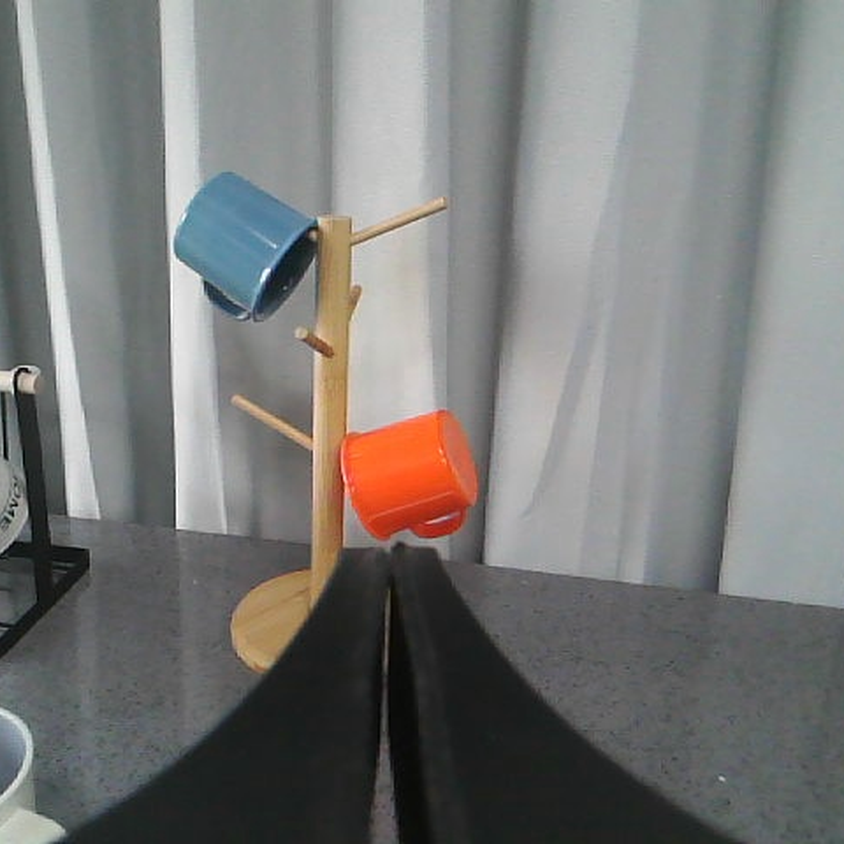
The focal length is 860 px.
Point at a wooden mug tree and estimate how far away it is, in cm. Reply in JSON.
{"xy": [271, 614], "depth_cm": 61.5}
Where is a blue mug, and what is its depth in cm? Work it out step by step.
Pixel: (252, 250)
Edges: (184, 216), (298, 282)
Apparent span = √((298 − 184)² + (282 − 216)²) = 132 px
Physical span ≈ 8.2 cm
Distance from the camera = focal length × physical span ÷ apparent span = 860 × 8.2 ÷ 132 = 53.4 cm
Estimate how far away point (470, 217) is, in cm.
64.6
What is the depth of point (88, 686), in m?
0.55
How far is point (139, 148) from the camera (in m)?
0.70
